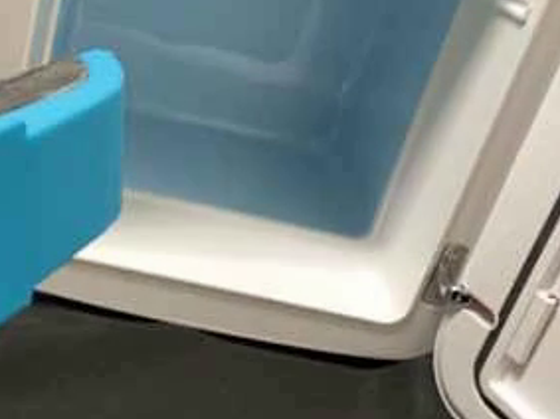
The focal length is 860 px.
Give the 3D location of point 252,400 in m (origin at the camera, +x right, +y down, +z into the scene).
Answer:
(-0.013, 0.088, 0.400)

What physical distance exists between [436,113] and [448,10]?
2.30 inches

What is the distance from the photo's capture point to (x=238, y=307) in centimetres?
43.2

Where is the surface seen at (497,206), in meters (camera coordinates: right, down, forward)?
(0.096, -0.002, 0.409)

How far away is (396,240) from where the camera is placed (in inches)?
18.72

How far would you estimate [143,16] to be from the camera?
0.569 metres

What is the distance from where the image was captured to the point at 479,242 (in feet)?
1.367

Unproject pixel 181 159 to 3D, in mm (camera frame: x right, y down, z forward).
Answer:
(-62, -32, 543)

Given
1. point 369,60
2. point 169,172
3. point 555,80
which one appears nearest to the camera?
point 555,80

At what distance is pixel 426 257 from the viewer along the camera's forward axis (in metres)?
0.436

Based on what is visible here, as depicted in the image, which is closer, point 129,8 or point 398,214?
point 398,214

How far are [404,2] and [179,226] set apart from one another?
0.679 ft

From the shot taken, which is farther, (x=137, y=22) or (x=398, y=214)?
(x=137, y=22)

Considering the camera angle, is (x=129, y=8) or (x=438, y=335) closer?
(x=438, y=335)

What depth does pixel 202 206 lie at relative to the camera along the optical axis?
0.492 m

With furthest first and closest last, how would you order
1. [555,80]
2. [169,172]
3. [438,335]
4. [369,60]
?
[369,60], [169,172], [438,335], [555,80]

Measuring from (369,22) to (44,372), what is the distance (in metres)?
0.335

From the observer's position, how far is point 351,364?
17.66 inches

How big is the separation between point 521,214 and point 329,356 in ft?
0.388

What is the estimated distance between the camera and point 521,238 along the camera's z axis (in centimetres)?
39.8

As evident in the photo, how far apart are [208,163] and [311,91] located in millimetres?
102

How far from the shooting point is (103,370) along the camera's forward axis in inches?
15.16

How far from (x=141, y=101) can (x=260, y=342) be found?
0.748 ft
